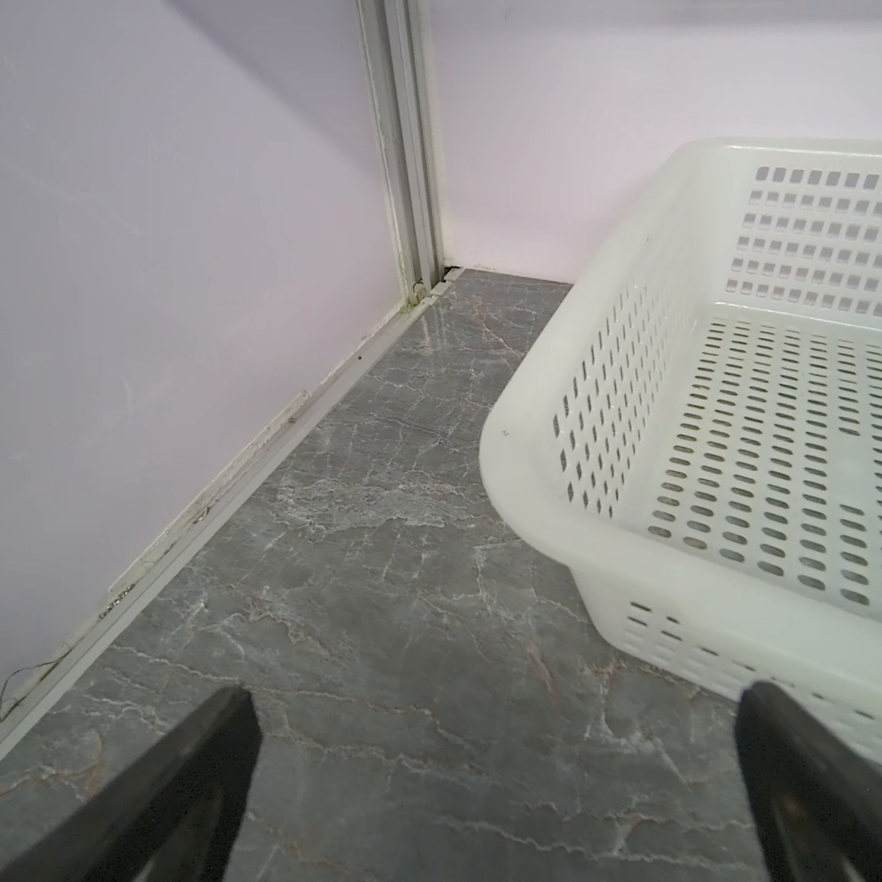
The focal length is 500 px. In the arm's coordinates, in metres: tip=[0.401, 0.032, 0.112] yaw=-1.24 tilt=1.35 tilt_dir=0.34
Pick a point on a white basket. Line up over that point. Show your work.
White basket: pixel (535, 489)
Where the gripper would land: (496, 866)
Gap right in the picture ≈ 0.014 m
Gap up in the picture ≈ 0.047 m
Picture right, in the arm's axes = (cos(yaw), sin(yaw)) = (cos(-1.24), sin(-1.24)) = (0.325, -0.946)
Picture up, in the arm's axes = (-sin(yaw), cos(yaw)) = (0.946, 0.325)
Move = gap right * picture right + gap up * picture up = 0.014 * (0.325, -0.946) + 0.047 * (0.946, 0.325) = (0.049, 0.002) m
Target = tip + move = (0.401, 0.032) + (0.049, 0.002) = (0.450, 0.034) m
Length of the move = sqrt(0.049^2 + 0.002^2) = 0.049 m
Lined up already (within 0.02 m)? 0.049 >= 0.02, so no
